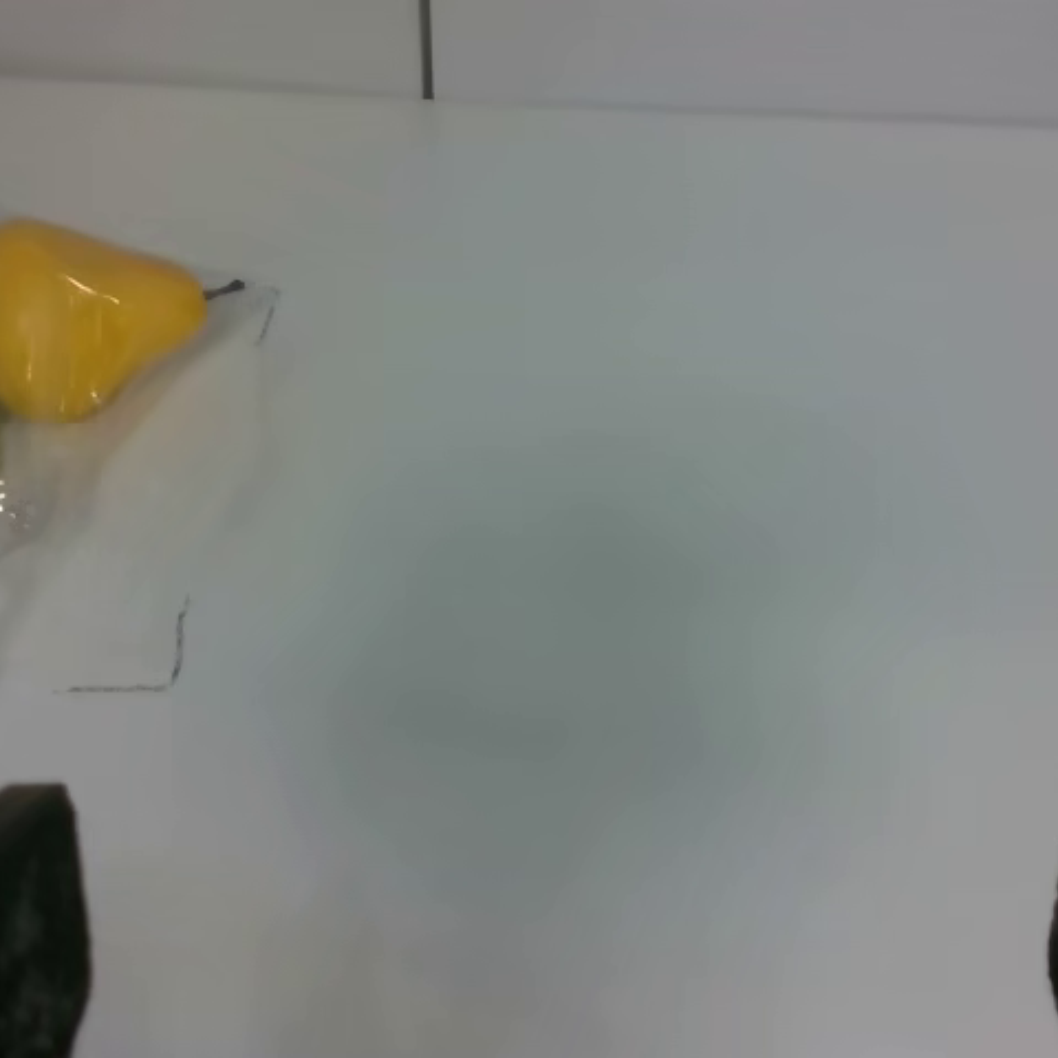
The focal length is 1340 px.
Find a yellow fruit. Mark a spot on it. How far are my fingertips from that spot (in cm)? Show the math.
Where the fingertips would meet: at (556, 865), depth ~ 12.0 cm
Yellow fruit: at (65, 320), depth ~ 50.4 cm
Forward = object depth - fingertip depth = 50.4 - 12.0 = 38.4 cm
Right of the fingertips ~ -17.5 cm
Down from the fingertips ~ -10.8 cm
Straight-line distance = sqrt(forward**2 + right**2 + down**2) = sqrt(38.4**2 + (-17.5)**2 + (-10.8)**2) = 43.6 cm
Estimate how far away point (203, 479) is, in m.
0.515
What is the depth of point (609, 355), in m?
0.571
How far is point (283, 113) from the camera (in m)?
0.689
